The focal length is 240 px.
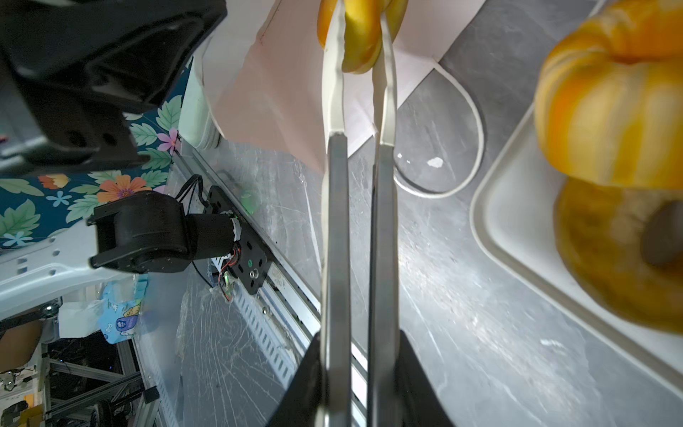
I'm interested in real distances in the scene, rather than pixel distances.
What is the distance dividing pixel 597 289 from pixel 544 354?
0.228ft

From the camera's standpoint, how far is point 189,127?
0.41 m

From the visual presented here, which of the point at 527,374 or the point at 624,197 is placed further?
the point at 527,374

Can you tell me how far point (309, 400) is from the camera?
0.06m

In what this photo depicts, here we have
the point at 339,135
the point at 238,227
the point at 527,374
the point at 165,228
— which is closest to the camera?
the point at 339,135

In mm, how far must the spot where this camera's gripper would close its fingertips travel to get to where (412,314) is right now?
145

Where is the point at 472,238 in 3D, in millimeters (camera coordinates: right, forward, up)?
(93, 195, -24)

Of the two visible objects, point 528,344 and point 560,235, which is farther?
point 528,344

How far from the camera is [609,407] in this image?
0.15 m

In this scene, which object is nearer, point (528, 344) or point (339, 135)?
point (339, 135)

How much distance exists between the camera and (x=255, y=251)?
0.35m

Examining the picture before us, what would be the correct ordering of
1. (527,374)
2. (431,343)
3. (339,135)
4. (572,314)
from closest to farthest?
(339,135)
(572,314)
(527,374)
(431,343)

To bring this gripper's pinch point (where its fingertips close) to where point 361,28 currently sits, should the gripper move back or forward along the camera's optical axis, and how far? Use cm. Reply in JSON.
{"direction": "forward", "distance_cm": 2.2}

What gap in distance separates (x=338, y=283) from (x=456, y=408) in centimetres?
20.1

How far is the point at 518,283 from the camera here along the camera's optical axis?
17.6 cm

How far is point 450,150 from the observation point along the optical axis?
0.678 feet

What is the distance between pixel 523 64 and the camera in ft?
0.58

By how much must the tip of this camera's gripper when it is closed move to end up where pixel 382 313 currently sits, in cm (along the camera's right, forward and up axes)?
(0.9, -2.0, 1.9)

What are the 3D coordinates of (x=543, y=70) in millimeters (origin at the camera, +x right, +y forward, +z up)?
(98, 126, 67)

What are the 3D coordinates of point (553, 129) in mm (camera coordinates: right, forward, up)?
(97, 119, 36)

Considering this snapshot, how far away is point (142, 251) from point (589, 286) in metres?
0.38

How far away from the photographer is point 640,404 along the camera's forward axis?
141 millimetres

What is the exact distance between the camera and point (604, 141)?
0.10 m

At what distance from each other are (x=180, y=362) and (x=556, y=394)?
63.1cm

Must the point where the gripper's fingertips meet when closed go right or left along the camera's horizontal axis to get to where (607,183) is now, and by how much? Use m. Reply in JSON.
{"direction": "right", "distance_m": 0.119}

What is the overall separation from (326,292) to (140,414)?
0.85 metres

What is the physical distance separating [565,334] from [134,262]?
0.40 metres
